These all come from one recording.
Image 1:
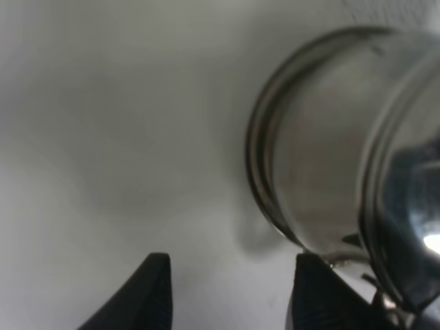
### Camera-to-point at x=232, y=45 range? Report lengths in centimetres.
~15.5 cm

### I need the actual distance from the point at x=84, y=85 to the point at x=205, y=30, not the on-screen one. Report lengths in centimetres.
~4.8 cm

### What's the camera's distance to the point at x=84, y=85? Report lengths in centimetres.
~15.1 cm

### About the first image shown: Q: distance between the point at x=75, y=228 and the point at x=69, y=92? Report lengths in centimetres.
~4.9 cm

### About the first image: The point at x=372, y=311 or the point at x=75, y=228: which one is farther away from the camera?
The point at x=75, y=228

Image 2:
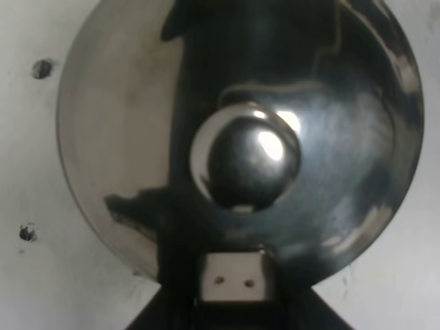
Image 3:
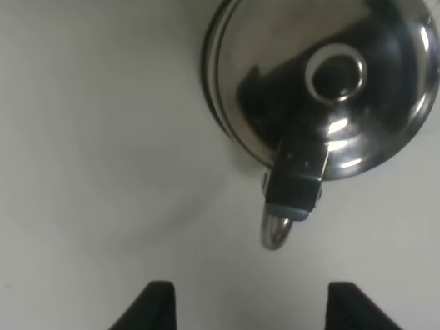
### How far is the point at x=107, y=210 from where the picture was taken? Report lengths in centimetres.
~25.3 cm

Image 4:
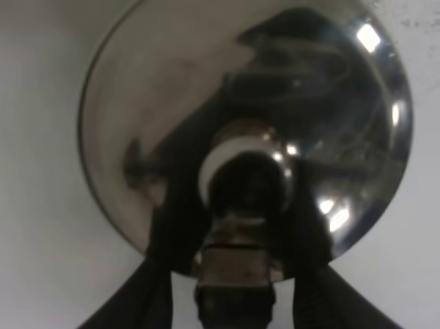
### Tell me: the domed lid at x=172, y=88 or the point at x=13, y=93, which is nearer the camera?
The domed lid at x=172, y=88

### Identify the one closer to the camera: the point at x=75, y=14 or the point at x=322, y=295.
The point at x=322, y=295

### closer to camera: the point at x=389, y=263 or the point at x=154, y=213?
The point at x=154, y=213

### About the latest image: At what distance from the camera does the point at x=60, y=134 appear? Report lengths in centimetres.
~17.0 cm

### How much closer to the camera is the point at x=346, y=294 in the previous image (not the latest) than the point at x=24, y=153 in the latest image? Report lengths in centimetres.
6.5 cm

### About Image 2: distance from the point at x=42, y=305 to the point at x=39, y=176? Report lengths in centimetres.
~6.0 cm

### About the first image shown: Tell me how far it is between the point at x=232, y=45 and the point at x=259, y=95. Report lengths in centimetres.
~2.1 cm

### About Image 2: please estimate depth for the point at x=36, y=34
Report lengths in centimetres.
~20.1 cm

